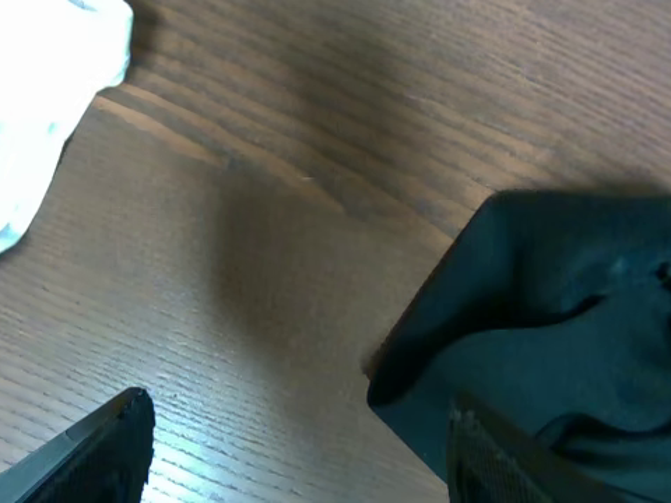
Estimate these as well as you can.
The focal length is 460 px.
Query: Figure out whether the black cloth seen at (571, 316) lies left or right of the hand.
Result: right
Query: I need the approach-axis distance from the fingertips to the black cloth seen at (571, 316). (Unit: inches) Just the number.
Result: 4.2
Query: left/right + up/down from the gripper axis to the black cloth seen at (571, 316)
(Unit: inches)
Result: 5.2 to the right, 1.9 down
